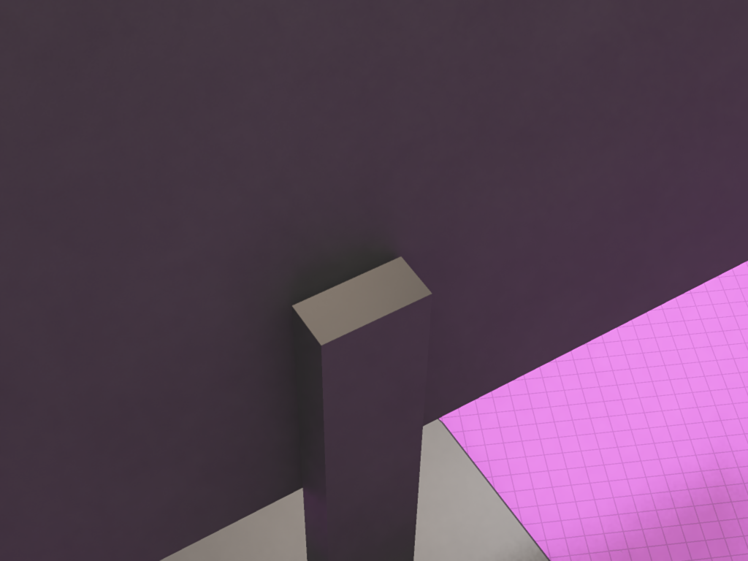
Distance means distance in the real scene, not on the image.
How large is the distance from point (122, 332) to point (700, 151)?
1.031 feet

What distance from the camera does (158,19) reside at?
1.344 feet

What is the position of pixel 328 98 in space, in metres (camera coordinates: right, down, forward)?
(-0.017, -0.067, 0.477)

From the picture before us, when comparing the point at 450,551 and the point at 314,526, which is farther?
the point at 450,551

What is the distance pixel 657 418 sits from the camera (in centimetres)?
85.2

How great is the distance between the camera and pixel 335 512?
0.641 m

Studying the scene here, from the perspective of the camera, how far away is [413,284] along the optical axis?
1.829 ft

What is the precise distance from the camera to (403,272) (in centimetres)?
56.2

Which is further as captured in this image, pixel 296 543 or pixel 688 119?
pixel 296 543

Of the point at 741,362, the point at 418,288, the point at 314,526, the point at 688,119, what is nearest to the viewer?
the point at 418,288

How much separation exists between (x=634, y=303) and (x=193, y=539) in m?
0.277

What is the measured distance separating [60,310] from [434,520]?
1.228ft

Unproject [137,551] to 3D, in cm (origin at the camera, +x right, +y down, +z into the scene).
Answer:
(-11.3, 13.0, 61.8)

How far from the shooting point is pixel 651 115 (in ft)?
1.981

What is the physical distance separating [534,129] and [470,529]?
31.3cm

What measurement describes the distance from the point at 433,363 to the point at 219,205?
200mm

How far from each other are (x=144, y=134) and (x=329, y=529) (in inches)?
11.03

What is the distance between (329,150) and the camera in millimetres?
497

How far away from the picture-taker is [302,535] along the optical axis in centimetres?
78.1

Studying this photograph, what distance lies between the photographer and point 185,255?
49.3cm

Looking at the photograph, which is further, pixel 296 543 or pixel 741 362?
pixel 741 362

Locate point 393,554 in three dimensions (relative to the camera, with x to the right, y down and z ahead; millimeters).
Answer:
(11, 151, 711)

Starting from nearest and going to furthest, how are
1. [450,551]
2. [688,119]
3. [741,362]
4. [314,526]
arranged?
1. [688,119]
2. [314,526]
3. [450,551]
4. [741,362]
